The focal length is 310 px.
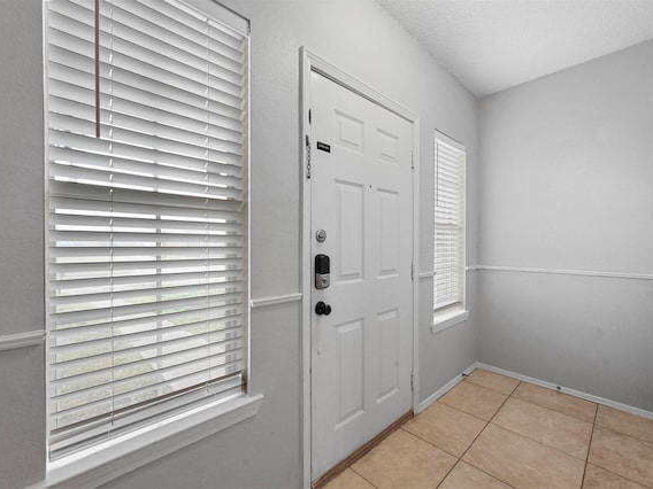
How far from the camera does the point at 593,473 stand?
5.68ft

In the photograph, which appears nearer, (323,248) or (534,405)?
(323,248)

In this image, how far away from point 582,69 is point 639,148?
821mm

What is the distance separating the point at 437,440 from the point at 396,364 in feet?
1.73

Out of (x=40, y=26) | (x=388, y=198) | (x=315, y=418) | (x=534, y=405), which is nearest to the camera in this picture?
(x=40, y=26)

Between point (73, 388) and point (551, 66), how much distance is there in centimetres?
374

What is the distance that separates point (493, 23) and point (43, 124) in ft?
8.56

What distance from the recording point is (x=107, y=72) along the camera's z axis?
3.22 feet

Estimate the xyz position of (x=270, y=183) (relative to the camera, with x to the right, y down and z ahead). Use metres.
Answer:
(-0.25, -0.28, 1.39)

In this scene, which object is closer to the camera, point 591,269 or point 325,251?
point 325,251

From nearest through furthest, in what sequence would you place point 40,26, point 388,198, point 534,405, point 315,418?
point 40,26 → point 315,418 → point 388,198 → point 534,405

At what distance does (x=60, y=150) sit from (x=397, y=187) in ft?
5.77

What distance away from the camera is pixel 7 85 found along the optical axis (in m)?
0.81

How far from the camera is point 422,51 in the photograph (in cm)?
237

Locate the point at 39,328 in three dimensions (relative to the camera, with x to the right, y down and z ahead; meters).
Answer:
(-0.80, 0.24, 0.86)

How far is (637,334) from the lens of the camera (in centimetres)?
235

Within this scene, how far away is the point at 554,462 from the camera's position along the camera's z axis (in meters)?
1.82

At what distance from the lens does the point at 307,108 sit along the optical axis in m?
1.53

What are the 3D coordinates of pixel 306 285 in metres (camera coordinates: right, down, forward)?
(-0.10, 0.20, 1.53)

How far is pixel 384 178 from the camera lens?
6.61 feet

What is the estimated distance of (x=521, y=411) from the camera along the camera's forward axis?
7.72 feet

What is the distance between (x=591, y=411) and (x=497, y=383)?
2.15 feet
